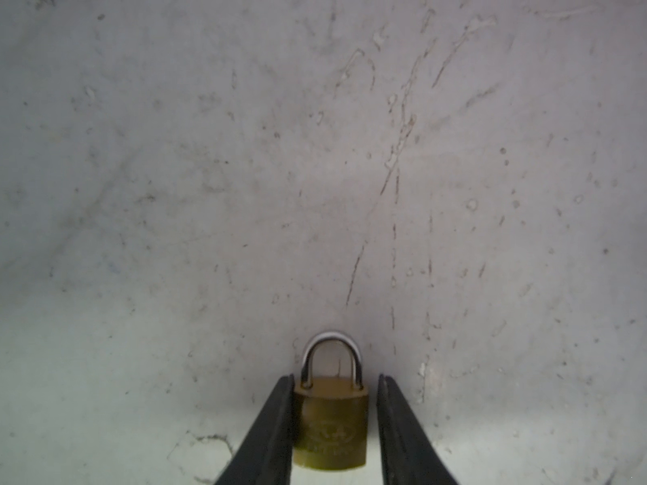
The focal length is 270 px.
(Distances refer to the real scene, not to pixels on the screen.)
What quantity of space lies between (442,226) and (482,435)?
0.239ft

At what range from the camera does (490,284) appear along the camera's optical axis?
9.0 centimetres

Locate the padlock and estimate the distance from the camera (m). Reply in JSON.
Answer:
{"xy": [331, 424], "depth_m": 0.087}

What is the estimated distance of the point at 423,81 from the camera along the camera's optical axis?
0.278ft

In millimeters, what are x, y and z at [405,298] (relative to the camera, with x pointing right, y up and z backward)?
(29, -18, -93)

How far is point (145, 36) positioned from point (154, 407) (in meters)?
0.120

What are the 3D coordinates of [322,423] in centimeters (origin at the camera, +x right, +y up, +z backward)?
(0.0, -5.4, -8.7)

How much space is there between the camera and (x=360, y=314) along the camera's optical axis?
0.095 metres

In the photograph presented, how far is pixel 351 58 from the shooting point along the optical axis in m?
0.086

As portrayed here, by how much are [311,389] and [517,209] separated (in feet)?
0.288

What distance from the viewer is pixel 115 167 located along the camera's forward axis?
9.6 cm

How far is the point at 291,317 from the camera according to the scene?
3.82 inches

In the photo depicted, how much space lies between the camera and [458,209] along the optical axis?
0.088 metres

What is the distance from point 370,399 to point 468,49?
114 millimetres

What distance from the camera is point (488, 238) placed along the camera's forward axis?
88mm
